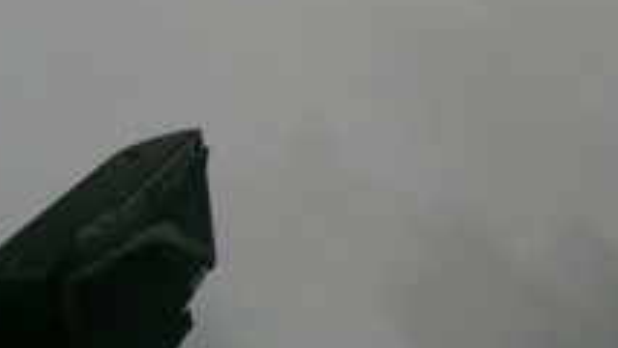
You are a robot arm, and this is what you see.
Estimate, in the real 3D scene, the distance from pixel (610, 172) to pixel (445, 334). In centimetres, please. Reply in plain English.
In the real scene, pixel (610, 172) and pixel (445, 334) are separated by 5.1 cm, point to point.
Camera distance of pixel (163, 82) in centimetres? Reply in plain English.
Seen from the camera, pixel (163, 82) lies at a depth of 17.7 cm.
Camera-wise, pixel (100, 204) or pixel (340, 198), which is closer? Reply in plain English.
The nearer to the camera, of pixel (100, 204) and pixel (340, 198), is pixel (100, 204).
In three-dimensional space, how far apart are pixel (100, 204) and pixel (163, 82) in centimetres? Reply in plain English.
Straight-line distance, pixel (100, 204) to pixel (163, 82): 10.5 cm.
